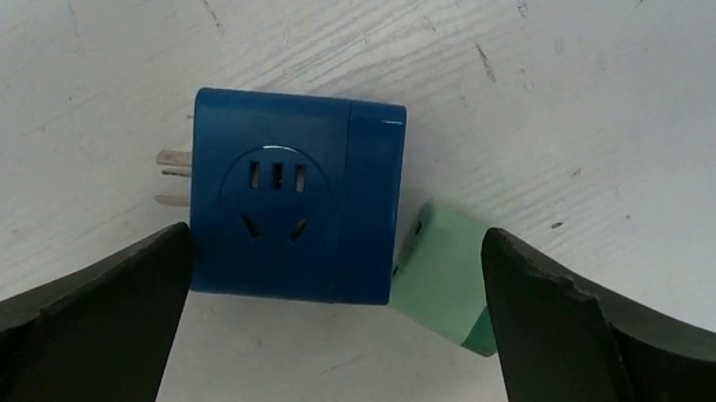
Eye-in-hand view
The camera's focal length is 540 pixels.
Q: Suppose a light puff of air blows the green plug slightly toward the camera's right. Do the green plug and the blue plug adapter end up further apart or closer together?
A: further apart
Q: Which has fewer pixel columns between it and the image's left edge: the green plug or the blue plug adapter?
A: the blue plug adapter
